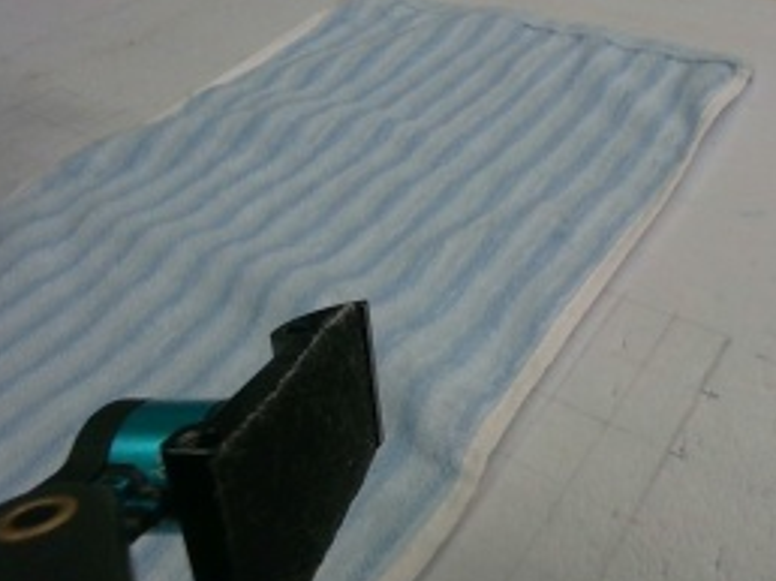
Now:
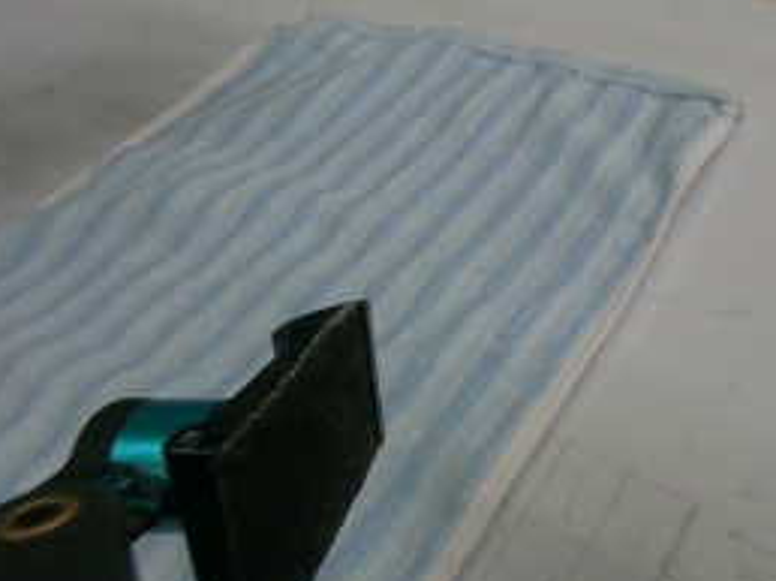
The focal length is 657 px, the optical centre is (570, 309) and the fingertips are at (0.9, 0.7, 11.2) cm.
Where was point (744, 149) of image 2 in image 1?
[755, 102]
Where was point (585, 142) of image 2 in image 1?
[622, 91]
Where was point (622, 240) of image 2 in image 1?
[658, 160]
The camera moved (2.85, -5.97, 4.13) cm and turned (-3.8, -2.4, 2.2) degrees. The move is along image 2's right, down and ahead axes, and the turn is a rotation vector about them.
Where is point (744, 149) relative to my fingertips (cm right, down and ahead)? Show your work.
In image 1: (755, 102)
Lens distortion: small
Corrected for the turn = (755, 102) rotated by (3.8, 2.4, -2.2) degrees = (781, 42)
Parallax in y = 42 - 149 = -107 px
Pixels from centre = 42 - 309 = -267 px
Depth = (focal length * move down - pixels from centre * move ahead) / parallax = (657 * (-5.97) - (-267) * 4.13) / (-107) = (-3922.29 - (-1102.71)) / (-107) = -2819.58 / (-107) = 26.4 cm
Right of the camera = (x - centre x) * depth / focal length = (744 - 570) * 26.4 / 657 = 7.0 cm
Down from the camera = (y - centre y) * depth / focal length = (149 - 309) * 26.4 / 657 = -6.4 cm
Offset = (right, down, depth) - fingertips = (7.0, -6.4, 26.4) - (0.9, 0.7, 11.2) = (6.1, -7.1, 15.2) cm
Between the fingers? no
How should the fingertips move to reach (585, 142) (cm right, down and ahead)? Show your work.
In image 1: (622, 91)
Lens distortion: small
Corrected for the turn = (622, 91) rotated by (3.8, 2.4, -2.2) degrees = (642, 38)
Parallax in y = 38 - 142 = -104 px
Pixels from centre = 38 - 309 = -271 px
Depth = (focal length * move down - pixels from centre * move ahead) / parallax = (657 * (-5.97) - (-271) * 4.13) / (-104) = (-3922.29 - (-1119.23)) / (-104) = -2803.06 / (-104) = 27.0 cm
Right of the camera = (x - centre x) * depth / focal length = (585 - 570) * 27.0 / 657 = 0.6 cm
Down from the camera = (y - centre y) * depth / focal length = (142 - 309) * 27.0 / 657 = -6.9 cm
Offset = (right, down, depth) - fingertips = (0.6, -6.9, 27.0) - (0.9, 0.7, 11.2) = (-0.3, -7.6, 15.8) cm
Between the fingers? no
